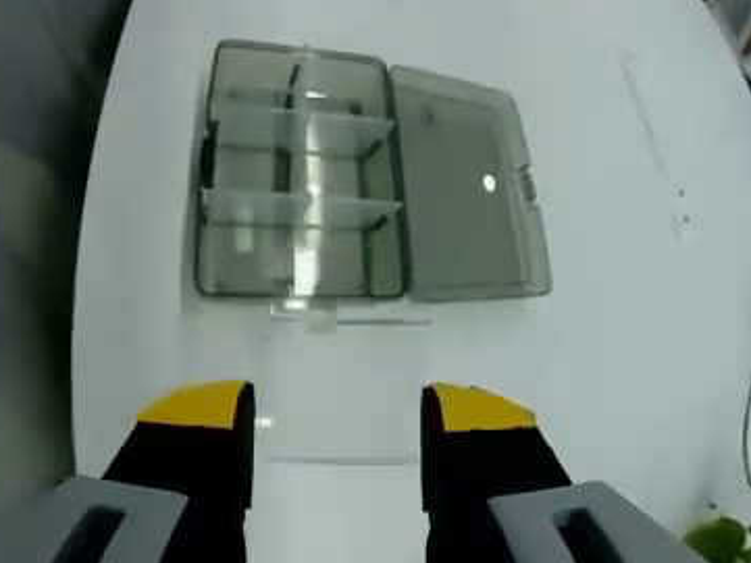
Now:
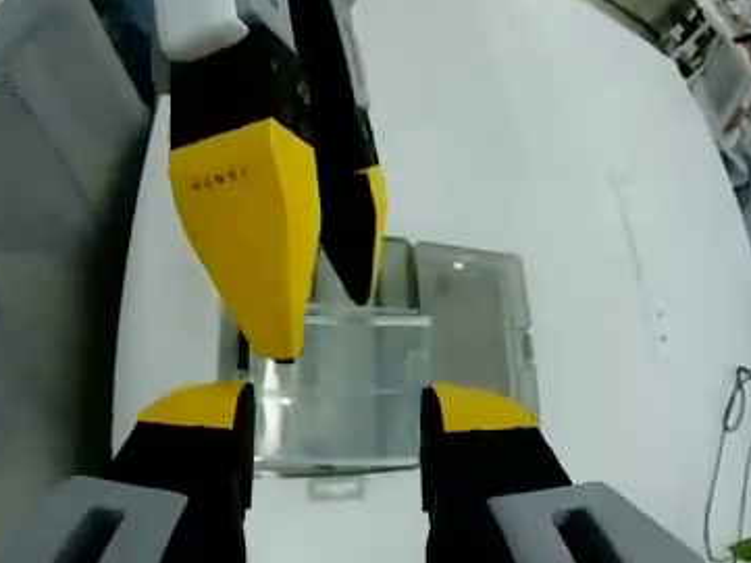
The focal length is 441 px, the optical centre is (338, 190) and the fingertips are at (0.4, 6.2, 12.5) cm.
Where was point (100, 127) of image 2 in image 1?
out of view
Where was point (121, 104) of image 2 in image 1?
out of view
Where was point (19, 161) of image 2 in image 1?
[5, 10]
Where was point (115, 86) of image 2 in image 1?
out of view
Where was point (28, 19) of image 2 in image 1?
out of view
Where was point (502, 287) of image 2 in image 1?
[496, 125]
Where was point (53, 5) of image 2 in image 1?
out of view
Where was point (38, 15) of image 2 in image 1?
out of view
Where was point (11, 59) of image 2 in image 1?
out of view
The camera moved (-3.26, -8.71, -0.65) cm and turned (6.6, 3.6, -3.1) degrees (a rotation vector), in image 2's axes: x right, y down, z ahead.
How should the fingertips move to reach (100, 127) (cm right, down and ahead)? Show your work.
In image 1: out of view, so can't triangulate
Depth ≈ 27.9 cm
Right of the camera ≈ -16.8 cm
Down from the camera ≈ -4.4 cm
Offset = (right, down, depth) - fingertips = (-16.8, -4.4, 27.9) - (0.4, 6.2, 12.5) = (-17.2, -10.6, 15.4) cm
Would the fingertips close on that exact spot? no
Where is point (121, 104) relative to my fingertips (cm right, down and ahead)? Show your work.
In image 1: out of view, so can't triangulate
Depth ≈ 29.7 cm
Right of the camera ≈ -16.1 cm
Down from the camera ≈ -6.4 cm
Offset = (right, down, depth) - fingertips = (-16.1, -6.4, 29.7) - (0.4, 6.2, 12.5) = (-16.5, -12.6, 17.2) cm
Would the fingertips close on that exact spot? no
